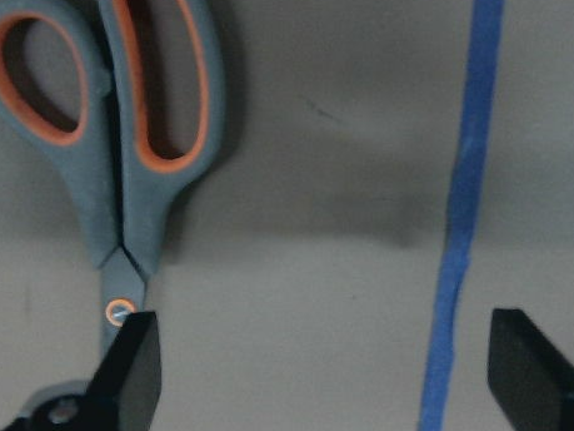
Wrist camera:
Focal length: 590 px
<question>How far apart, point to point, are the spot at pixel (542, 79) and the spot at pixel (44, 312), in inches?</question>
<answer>Close to 8.1 inches.</answer>
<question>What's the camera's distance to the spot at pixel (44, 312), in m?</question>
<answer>It's 0.233 metres away.</answer>
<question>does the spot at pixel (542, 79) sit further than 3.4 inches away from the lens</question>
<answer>Yes</answer>
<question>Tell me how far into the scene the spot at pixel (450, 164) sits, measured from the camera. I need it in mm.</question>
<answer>I'd estimate 214 millimetres.</answer>
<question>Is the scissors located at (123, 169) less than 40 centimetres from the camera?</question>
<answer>Yes</answer>
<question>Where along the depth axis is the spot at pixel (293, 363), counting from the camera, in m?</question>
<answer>Roughly 0.242 metres.</answer>
